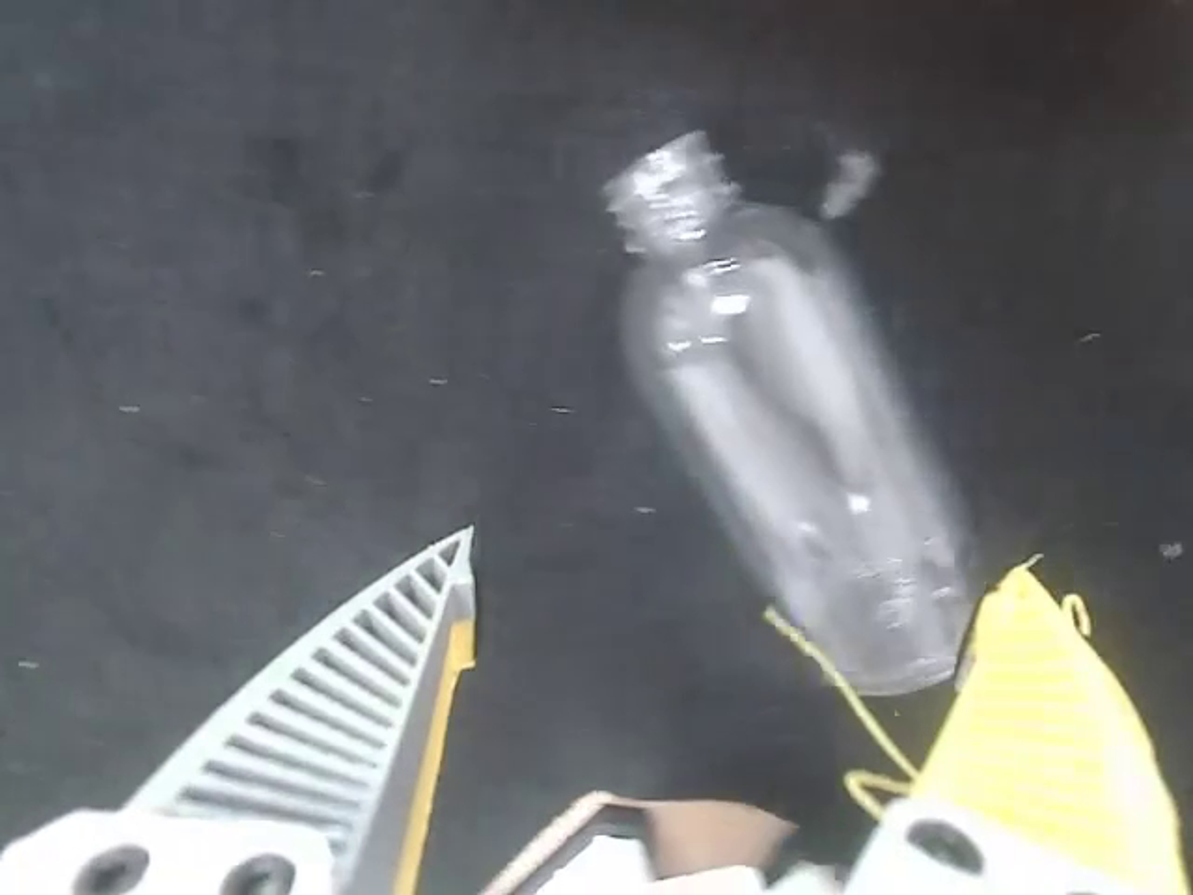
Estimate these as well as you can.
<question>the uncapped bottle how wide
(in centimeters) Round it. Leave out the unit.</question>
<answer>5</answer>
<question>Report the depth value at the uncapped bottle. (in centimeters) Round it. Leave out the unit.</question>
<answer>19</answer>
